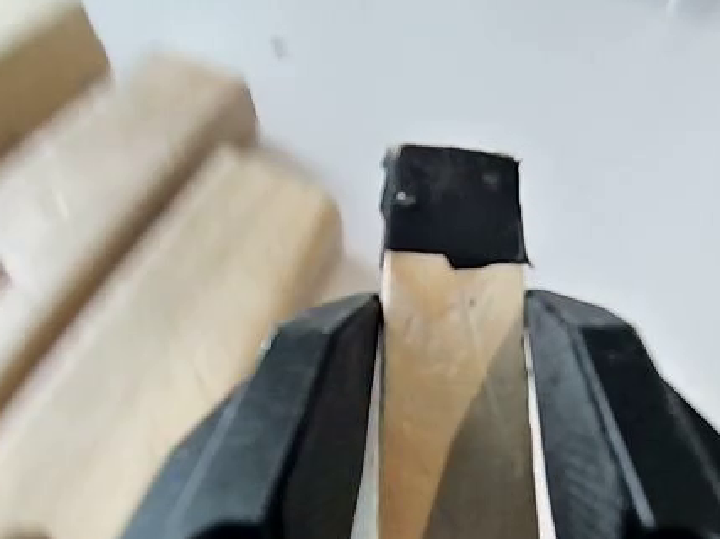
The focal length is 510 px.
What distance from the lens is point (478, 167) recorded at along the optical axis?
0.120 m

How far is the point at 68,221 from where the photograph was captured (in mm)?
133

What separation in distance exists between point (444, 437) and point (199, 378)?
0.051 m

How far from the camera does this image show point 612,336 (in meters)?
0.071

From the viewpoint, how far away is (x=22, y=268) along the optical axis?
4.84 inches

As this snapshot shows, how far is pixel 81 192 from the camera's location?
14.0cm

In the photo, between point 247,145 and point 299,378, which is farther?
point 247,145

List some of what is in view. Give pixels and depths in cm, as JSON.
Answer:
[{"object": "crossbar", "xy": [451, 206], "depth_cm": 11.4}]

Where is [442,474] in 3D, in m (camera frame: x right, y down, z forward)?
(0.014, 0.036, 0.087)

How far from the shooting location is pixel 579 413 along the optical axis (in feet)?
0.213

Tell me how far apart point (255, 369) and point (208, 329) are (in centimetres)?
4.6

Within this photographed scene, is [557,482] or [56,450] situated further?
[56,450]

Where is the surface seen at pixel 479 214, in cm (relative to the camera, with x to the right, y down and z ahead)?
(2.7, -1.2, 11.2)

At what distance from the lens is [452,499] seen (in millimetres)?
85

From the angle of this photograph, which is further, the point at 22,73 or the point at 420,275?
the point at 22,73

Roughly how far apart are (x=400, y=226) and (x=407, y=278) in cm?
1.3

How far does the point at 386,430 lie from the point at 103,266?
0.078 m

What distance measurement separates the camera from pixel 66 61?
19.0 cm
